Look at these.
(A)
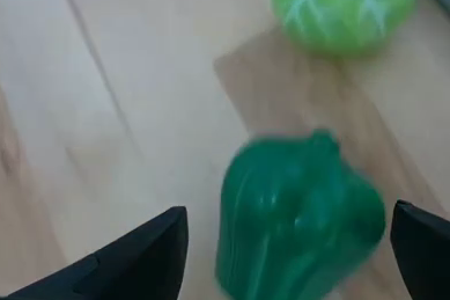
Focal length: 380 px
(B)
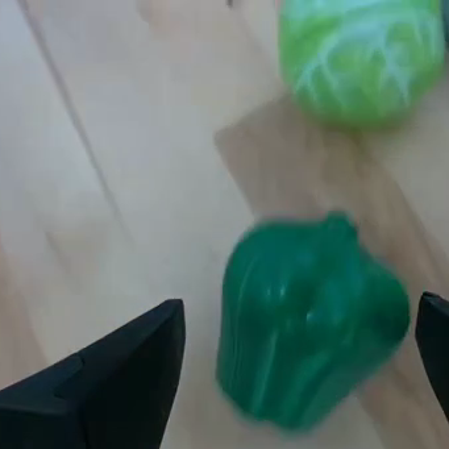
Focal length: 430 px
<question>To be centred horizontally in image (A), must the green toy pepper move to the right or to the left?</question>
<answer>left</answer>
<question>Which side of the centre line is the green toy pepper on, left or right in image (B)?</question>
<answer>right</answer>
